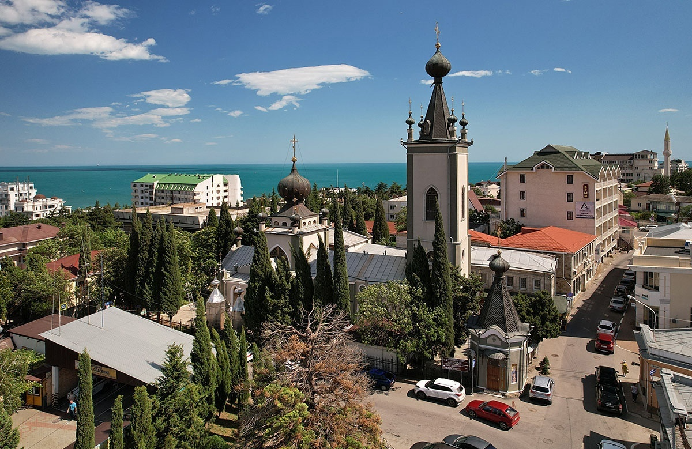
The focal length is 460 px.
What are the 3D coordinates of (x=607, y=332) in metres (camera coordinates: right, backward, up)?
(14.77, -26.19, -6.09)

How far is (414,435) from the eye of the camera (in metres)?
17.3

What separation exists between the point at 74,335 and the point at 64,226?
37.8 meters

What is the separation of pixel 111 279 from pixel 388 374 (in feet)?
79.9

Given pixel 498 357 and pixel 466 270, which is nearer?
pixel 498 357

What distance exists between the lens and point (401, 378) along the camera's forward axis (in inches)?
883

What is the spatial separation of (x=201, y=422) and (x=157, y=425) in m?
1.45

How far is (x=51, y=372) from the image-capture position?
2064 centimetres

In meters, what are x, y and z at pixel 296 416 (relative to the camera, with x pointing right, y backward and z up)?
(-1.25, -11.80, -4.89)

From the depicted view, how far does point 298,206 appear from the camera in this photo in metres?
30.0

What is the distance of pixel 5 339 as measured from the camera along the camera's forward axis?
89.7 feet

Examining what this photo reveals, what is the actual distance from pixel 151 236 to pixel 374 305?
18.9 m

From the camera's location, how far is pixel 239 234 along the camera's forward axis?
3759 cm

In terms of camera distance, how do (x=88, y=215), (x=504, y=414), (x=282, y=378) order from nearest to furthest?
1. (x=282, y=378)
2. (x=504, y=414)
3. (x=88, y=215)

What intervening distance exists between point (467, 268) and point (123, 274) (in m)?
25.1

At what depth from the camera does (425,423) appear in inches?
714

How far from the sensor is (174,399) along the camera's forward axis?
15.2 meters

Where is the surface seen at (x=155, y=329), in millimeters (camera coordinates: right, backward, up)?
(-9460, -23078, -5254)

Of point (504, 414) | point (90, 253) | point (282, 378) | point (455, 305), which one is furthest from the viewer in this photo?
point (90, 253)

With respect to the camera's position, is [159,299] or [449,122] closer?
[449,122]

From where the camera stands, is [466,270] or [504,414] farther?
[466,270]

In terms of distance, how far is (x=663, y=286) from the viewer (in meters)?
22.5

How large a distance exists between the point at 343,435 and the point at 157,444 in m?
6.51
